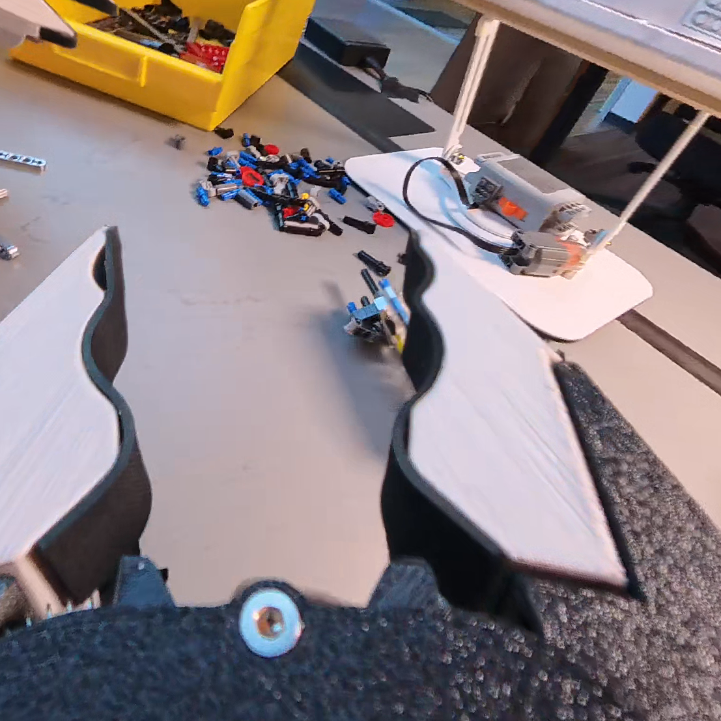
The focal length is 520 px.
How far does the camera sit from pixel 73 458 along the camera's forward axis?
0.069 metres

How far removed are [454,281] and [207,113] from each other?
1.125ft

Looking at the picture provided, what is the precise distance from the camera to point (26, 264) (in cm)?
24.1

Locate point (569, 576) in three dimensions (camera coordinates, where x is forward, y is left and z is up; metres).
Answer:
(0.069, -0.022, -0.024)

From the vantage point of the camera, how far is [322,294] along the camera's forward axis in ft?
1.014

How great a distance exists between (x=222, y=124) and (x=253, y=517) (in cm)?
34.1

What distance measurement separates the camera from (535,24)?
0.316m

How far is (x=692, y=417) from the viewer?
35.4 centimetres

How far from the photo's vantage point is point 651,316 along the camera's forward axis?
42.8 centimetres

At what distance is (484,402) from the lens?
0.089 meters

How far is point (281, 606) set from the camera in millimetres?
59

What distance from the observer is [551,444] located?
8.4cm

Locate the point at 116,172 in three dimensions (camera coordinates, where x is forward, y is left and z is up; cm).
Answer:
(31.7, 16.6, 12.7)

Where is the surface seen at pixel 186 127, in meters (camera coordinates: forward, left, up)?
(0.387, 0.143, 0.191)
